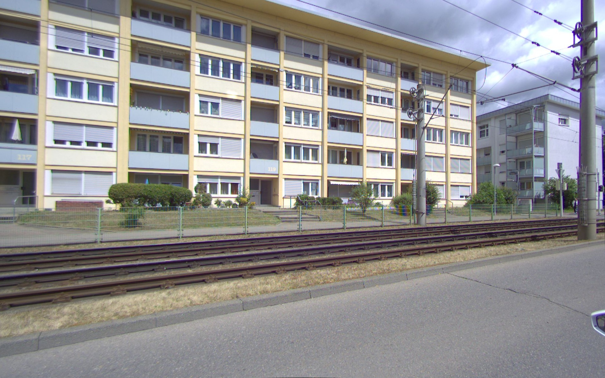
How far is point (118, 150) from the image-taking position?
18591 millimetres

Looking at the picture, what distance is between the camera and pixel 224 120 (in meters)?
21.5

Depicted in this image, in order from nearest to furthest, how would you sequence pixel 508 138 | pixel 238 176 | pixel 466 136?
pixel 238 176
pixel 466 136
pixel 508 138

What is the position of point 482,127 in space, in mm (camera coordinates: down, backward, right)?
(-9627, -48964, 28026)

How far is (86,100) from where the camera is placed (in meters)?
18.2

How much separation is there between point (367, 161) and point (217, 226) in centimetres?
1661

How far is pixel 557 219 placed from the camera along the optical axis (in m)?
20.5

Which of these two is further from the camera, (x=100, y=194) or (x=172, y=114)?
(x=172, y=114)

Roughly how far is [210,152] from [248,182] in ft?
10.6

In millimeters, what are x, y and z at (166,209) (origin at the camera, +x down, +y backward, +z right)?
(973, -16889, -7523)

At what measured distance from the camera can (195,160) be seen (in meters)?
20.7

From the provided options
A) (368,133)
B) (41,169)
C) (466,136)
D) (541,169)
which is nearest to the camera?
(41,169)

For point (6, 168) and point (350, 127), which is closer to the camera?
point (6, 168)

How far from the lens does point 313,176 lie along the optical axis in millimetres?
24511

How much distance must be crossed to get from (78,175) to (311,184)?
15.3 meters

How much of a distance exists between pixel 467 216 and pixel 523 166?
1054 inches

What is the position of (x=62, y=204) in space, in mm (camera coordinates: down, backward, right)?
(705, -17030, -13290)

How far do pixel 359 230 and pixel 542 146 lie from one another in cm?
3890

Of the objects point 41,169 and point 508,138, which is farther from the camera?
point 508,138

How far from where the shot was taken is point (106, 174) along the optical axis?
61.2ft

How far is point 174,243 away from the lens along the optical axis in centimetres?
997

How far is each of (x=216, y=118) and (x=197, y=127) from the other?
4.58ft

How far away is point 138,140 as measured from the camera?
20.3 meters
